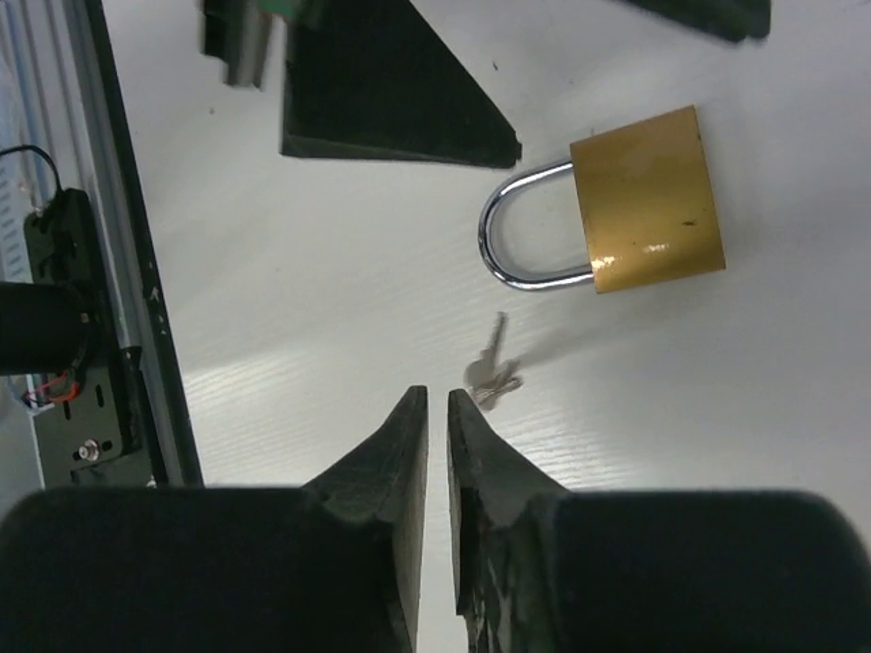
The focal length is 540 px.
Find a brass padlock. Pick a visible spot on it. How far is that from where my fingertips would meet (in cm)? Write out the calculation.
Where the fingertips would meet: pixel (437, 399), depth ≈ 14.9 cm
Brass padlock: pixel (645, 196), depth ≈ 21.1 cm
Forward = object depth - fingertip depth = 21.1 - 14.9 = 6.2 cm
Right of the fingertips ≈ 8.3 cm
Down from the fingertips ≈ -7.3 cm
Total distance = sqrt(forward^2 + right^2 + down^2) = sqrt(6.2^2 + 8.3^2 + (-7.3)^2) = 12.7 cm
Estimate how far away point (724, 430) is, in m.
0.21
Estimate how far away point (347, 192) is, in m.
0.29
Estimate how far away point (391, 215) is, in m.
0.28
